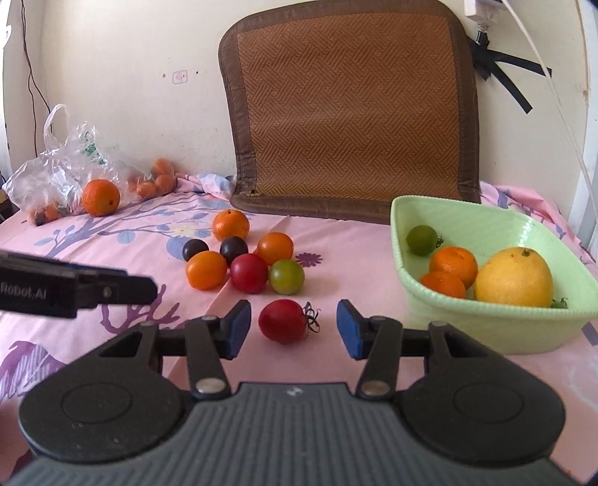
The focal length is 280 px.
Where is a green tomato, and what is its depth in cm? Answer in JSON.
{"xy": [287, 276], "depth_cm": 20.2}
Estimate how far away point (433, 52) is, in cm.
28.5
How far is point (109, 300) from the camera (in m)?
0.123
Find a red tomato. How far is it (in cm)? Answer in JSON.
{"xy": [247, 268], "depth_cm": 20.6}
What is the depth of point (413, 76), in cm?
31.1
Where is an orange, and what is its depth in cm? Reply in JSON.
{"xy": [229, 223], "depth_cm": 27.3}
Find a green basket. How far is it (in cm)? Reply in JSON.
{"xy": [509, 329], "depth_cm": 11.6}
